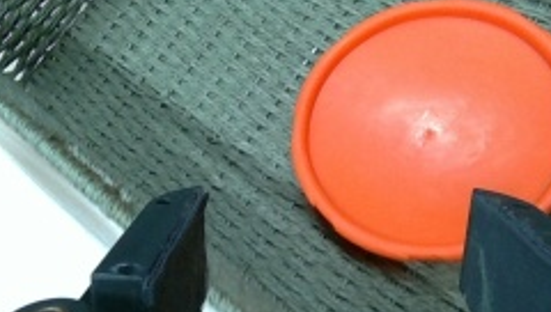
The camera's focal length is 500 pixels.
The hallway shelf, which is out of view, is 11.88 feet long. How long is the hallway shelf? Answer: The hallway shelf is 11.88 feet long.
which is nearer, point (177, 72) or point (249, 281) Answer: point (249, 281)
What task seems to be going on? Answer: The gripper seems to be reaching for a round orange object on a woven surface.
what is distance of the plate @ (441, 122) to the camera
No need to be exact. Answer: 27 cm
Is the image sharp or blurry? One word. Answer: Blurry
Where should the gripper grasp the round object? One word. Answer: Rim
